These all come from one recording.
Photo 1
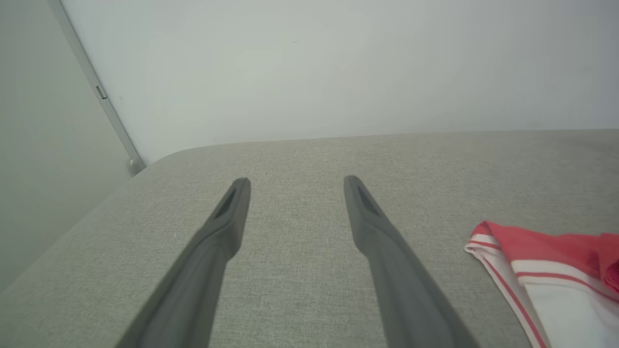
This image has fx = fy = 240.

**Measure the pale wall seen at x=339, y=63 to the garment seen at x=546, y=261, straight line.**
That's roughly 19.9 inches.

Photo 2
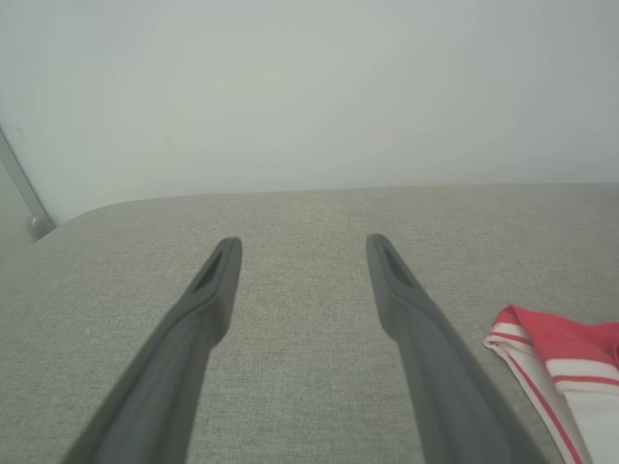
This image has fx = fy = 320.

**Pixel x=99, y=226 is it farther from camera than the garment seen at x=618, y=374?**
Yes

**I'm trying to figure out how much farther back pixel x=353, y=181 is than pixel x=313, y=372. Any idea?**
16.6 inches, approximately.

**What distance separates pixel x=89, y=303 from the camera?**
It's roughly 10.9 inches from the lens.

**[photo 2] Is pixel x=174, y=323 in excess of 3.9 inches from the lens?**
No

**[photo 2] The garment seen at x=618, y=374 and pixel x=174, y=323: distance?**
It's about 8.5 inches.

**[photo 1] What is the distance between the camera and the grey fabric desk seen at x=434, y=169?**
That's 12.3 inches.

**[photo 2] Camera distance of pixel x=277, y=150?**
The depth is 23.7 inches.

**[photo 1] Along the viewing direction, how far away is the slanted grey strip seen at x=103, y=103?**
25.5 inches or so.

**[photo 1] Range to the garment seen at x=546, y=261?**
It's 6.3 inches away.

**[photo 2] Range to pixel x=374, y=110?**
Approximately 21.6 inches.

